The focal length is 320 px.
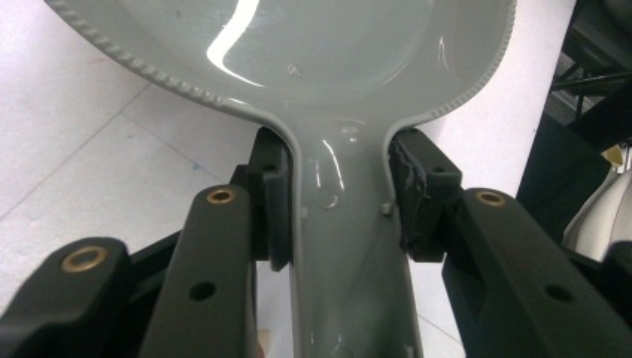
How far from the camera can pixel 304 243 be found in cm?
8.5

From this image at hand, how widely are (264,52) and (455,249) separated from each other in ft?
0.29

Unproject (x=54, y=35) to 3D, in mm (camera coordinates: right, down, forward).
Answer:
(-120, -66, 148)

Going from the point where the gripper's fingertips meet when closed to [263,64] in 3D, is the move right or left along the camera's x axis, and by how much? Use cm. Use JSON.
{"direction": "left", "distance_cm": 2.3}

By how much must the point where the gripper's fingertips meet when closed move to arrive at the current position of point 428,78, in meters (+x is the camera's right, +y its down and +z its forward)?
(0.038, -0.034, 0.016)

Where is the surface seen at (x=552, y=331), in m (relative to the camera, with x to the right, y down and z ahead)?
(0.034, 0.022, 0.046)

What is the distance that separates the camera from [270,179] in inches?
3.07

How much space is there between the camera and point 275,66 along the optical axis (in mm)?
115

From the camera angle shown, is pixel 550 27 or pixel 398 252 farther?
pixel 550 27

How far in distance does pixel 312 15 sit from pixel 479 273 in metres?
0.11

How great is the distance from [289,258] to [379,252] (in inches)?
0.95

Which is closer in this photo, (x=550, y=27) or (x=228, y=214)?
(x=228, y=214)

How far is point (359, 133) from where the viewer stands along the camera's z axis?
0.323ft

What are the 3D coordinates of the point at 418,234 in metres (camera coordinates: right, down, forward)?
(0.026, 0.014, 0.084)

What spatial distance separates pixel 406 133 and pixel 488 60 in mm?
54

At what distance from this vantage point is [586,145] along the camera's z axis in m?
0.39

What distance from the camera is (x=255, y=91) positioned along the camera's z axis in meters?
0.11

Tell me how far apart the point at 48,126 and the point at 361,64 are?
0.13 m

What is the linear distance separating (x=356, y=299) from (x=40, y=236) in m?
0.12

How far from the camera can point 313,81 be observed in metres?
0.12

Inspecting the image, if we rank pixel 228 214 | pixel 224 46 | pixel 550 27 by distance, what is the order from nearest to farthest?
pixel 228 214, pixel 224 46, pixel 550 27

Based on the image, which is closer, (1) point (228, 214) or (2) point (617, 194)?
(1) point (228, 214)

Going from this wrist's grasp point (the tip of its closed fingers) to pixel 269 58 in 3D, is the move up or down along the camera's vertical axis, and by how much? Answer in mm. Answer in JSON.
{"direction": "up", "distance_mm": 38}

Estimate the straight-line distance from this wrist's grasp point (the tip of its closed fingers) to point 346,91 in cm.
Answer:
3.2

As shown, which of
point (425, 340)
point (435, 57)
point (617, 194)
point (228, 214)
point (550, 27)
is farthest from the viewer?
point (617, 194)

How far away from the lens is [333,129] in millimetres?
99

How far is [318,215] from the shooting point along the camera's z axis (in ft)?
0.29
